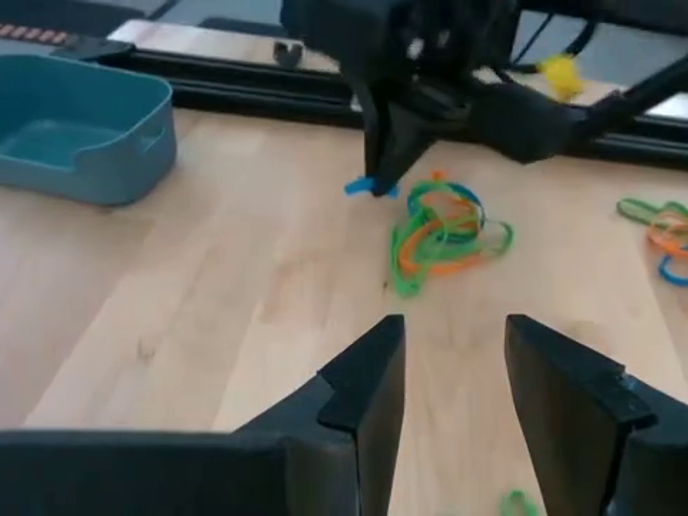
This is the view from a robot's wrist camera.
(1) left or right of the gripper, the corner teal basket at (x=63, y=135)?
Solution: Left.
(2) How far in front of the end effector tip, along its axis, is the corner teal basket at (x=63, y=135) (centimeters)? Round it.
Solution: 31 cm.
